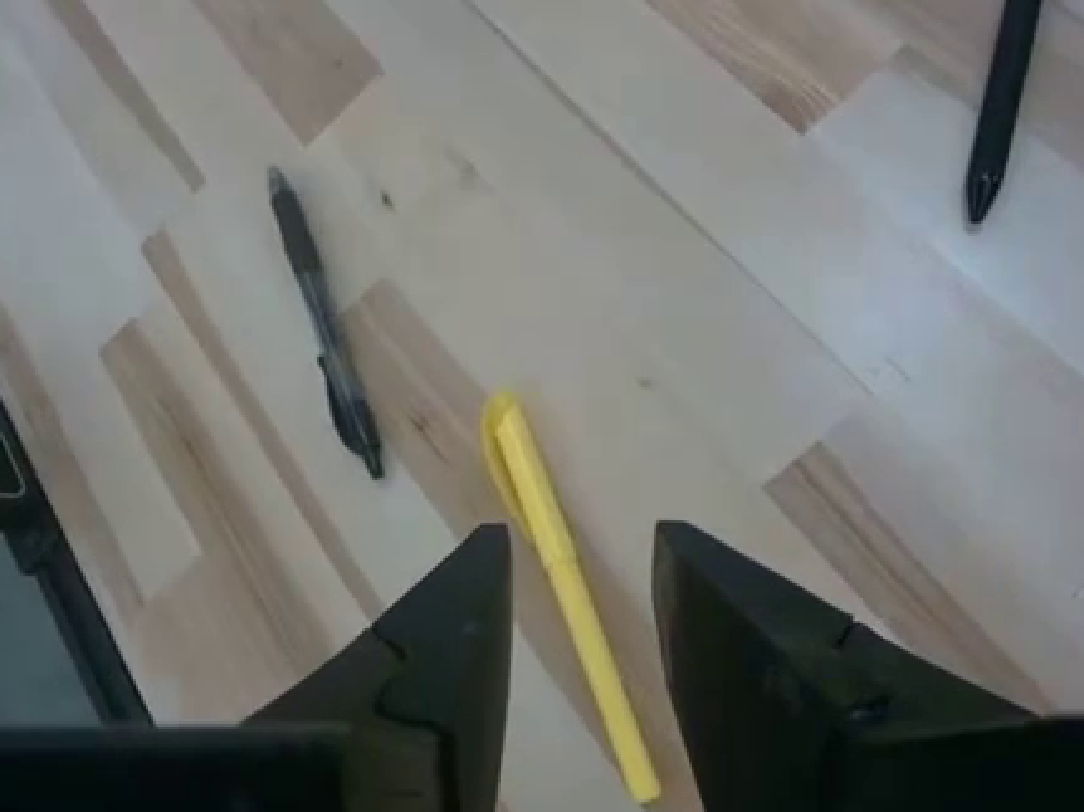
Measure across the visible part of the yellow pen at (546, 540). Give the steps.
True size ≈ 13.7 cm
Edges: (489, 398), (651, 802)
Size in the image = sqrt((651 - 489)^2 + (802 - 398)^2) = 435 px
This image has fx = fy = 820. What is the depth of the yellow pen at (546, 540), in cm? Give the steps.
Distance = focal length * true size / size in the image = 820 * 13.7 / 435 = 25.8 cm
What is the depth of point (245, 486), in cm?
32.1
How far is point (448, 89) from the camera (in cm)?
32.4
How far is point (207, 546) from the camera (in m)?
0.321
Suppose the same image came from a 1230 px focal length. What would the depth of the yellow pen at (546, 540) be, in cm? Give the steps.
Distance = focal length * true size / size in the image = 1230 * 13.7 / 435 = 38.7 cm
